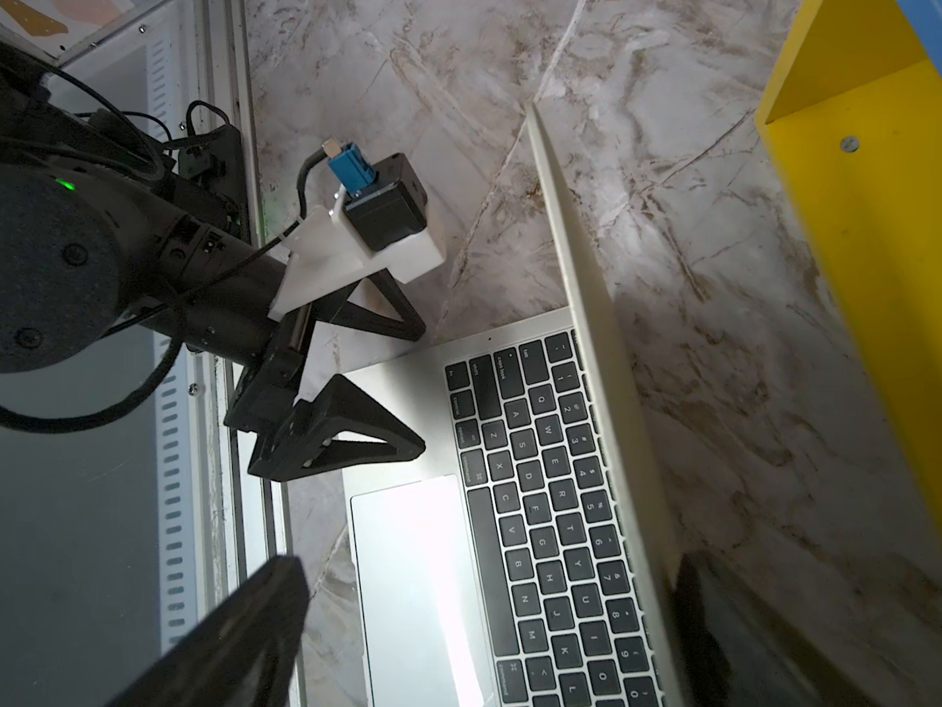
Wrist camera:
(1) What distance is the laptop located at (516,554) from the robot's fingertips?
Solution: 0.211 m.
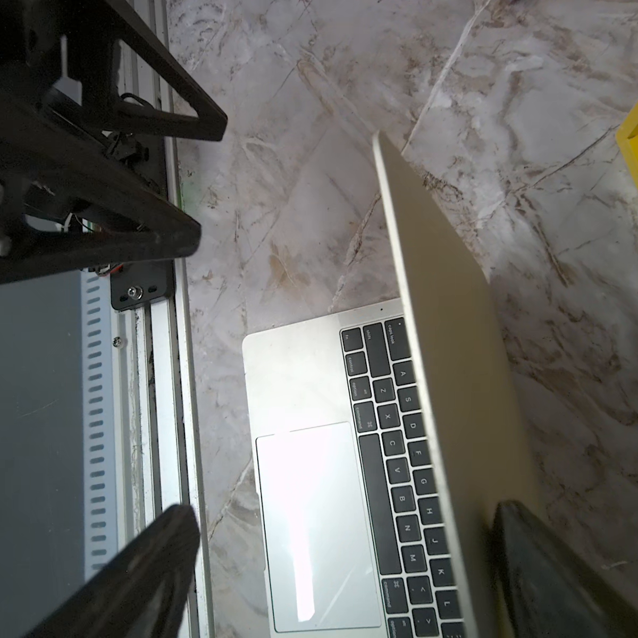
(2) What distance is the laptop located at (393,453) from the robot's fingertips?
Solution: 0.193 m.
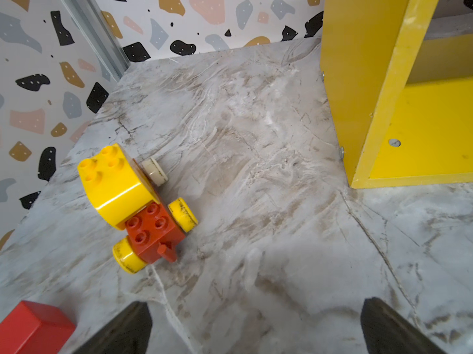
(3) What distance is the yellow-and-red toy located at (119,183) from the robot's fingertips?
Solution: 0.118 m.
